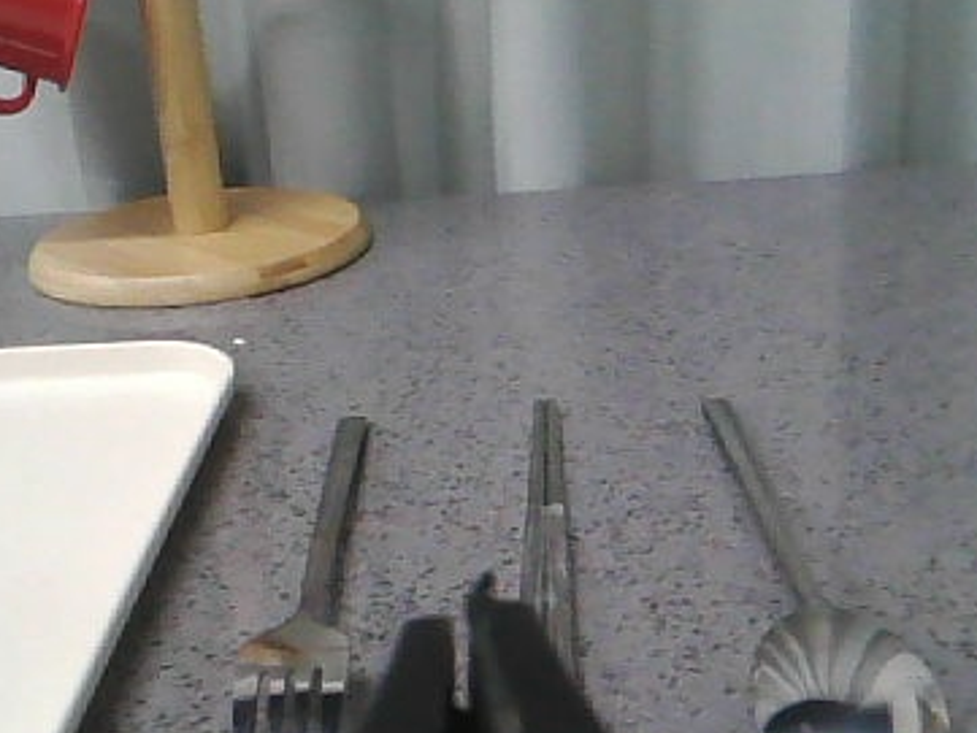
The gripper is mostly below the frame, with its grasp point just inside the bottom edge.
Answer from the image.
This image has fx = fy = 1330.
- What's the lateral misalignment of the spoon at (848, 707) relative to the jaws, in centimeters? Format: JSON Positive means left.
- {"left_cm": -7.4}
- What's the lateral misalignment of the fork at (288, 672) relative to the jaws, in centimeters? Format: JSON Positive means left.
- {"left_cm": 3.6}
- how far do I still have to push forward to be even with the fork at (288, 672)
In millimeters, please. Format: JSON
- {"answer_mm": 132}
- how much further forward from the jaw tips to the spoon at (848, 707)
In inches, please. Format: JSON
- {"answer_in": 4.8}
